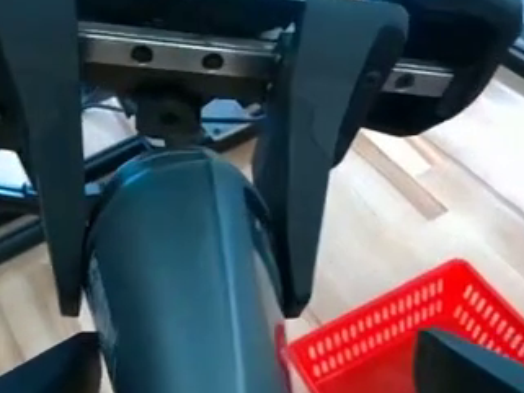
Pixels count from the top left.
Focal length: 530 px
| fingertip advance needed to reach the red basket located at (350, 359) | 27 centimeters |
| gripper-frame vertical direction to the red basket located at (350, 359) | down |
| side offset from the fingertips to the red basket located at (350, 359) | right: 9 centimeters |
